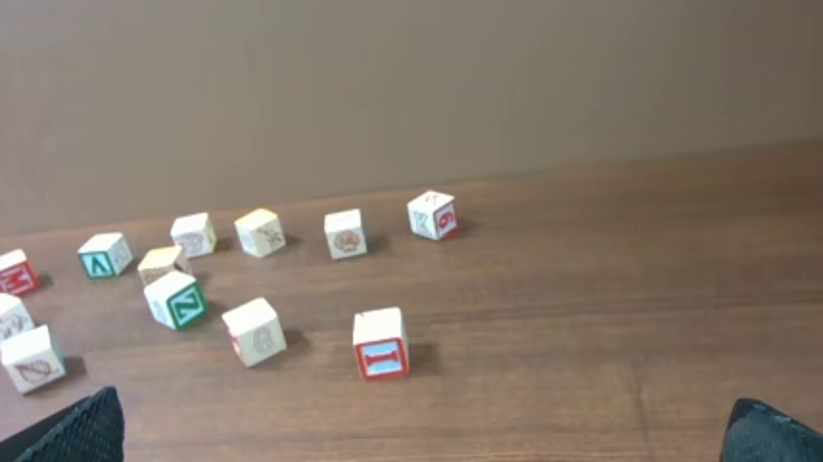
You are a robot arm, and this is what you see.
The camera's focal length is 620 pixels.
If the camera had to dodge the white cube at 252,324, which way should it dodge, right or left? Format: JSON
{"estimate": "right"}
Measuring horizontal pixel position from the image's left edge, is the white cube at 252,324 farther from that edge than the red-edged cube at 380,338? Format: JSON
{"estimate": "no"}
After rotating the image a quarter turn to the right, would the green-marked cube at 175,296 sit above or below the red-edged cube at 380,338? Format: JSON
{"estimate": "above"}
